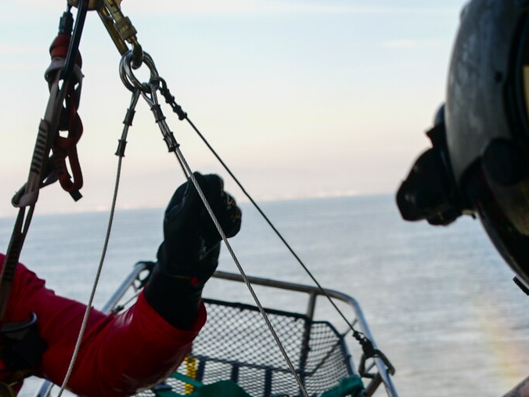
### How far is it from the point at (x=183, y=308) over to the black tactical glove near (x=189, y=248)?
About 0.09 meters apart.

### What's the straight distance from the point at (x=511, y=59) over to the point at (x=34, y=352)?
Estimated: 1.25 meters.

### quick q: the point at (x=515, y=197) under 1.2 meters from the cam?
yes

### Of the point at (x=511, y=59) and the black tactical glove near (x=189, y=248), which has the smaller depth?
That would be the point at (x=511, y=59).

### Can you tell how far the point at (x=183, y=308) is from the camera?
It's about 1.86 meters away.

### What depth would a depth sensor at the camera report for the point at (x=34, y=352)?
The point at (x=34, y=352) sits about 1.90 meters away.

